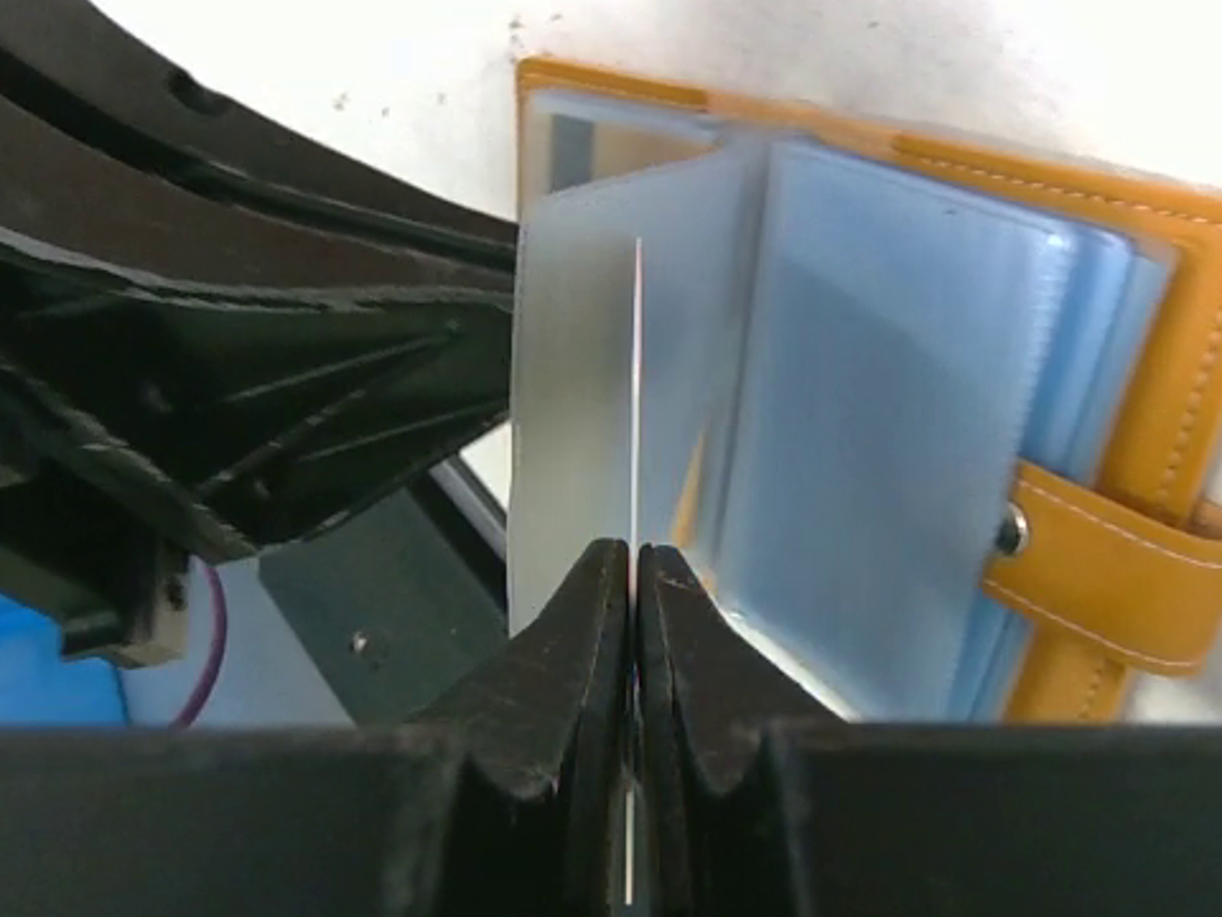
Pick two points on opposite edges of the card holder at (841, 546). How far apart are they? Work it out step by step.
True size ≈ 10.4 cm
Edge pixels: (516, 353), (1203, 475)
Size in pixels = sqrt((1203 - 516)^2 + (475 - 353)^2) = 698 px
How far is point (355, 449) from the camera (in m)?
0.172
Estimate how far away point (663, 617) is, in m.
0.110
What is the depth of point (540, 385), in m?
0.168
